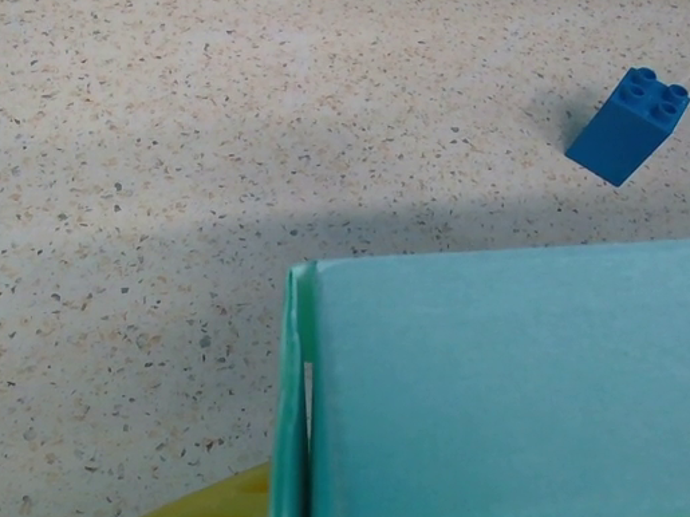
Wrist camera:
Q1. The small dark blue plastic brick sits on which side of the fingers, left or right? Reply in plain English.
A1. Pretty sure it's right.

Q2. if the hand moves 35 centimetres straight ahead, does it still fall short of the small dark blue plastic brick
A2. No.

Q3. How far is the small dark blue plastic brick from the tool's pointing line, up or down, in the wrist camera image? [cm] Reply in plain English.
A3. Should be 4 centimetres up.

